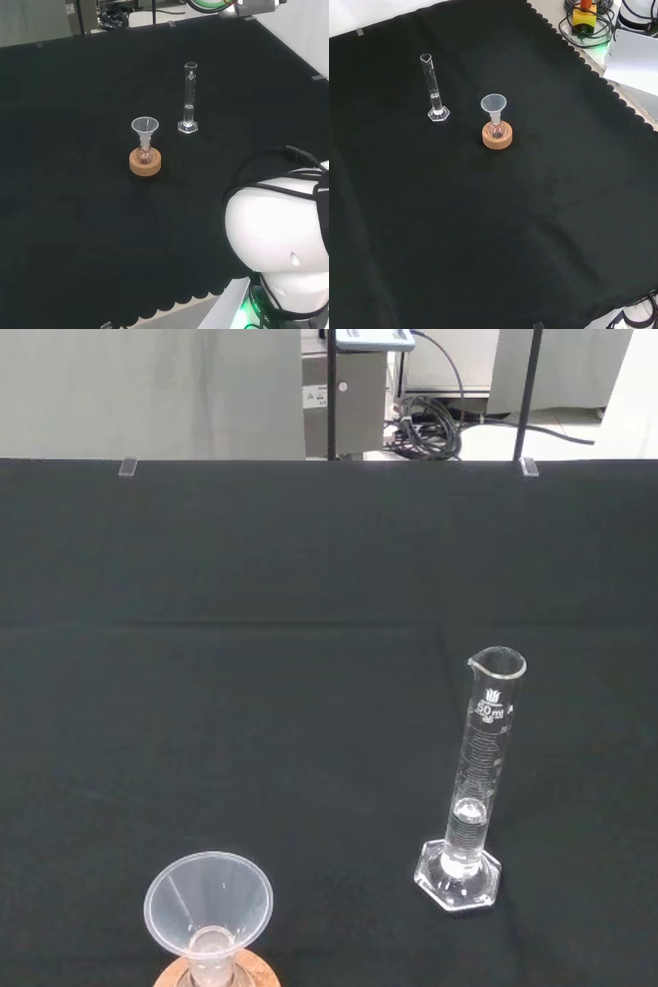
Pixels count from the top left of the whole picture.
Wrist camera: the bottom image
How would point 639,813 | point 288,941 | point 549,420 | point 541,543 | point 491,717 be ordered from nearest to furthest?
point 491,717, point 288,941, point 639,813, point 541,543, point 549,420

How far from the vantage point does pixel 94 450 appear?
211.3 cm

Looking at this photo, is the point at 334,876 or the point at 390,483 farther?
the point at 390,483

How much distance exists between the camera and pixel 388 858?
1.978 feet

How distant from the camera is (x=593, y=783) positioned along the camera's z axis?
66.6 cm

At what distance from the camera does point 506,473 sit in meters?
1.057

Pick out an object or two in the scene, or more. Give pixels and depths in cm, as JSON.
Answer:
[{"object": "cylinder", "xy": [480, 783], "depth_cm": 51.9}, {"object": "funnel", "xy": [210, 902], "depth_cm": 43.8}]

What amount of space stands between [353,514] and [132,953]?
0.578m

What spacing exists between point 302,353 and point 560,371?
2.965 ft

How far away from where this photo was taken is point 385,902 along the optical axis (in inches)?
22.65

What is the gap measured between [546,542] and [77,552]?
0.510 meters

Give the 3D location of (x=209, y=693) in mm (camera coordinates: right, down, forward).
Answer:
(-105, 32, 728)

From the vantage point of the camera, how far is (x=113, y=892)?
1.886 feet

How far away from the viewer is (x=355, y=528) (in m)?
0.948

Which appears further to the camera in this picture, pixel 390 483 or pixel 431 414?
pixel 431 414

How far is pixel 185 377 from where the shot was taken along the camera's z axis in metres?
2.079

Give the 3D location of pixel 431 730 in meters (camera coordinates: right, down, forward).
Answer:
(0.086, 0.061, 0.704)

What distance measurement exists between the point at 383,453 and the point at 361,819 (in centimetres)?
207.4
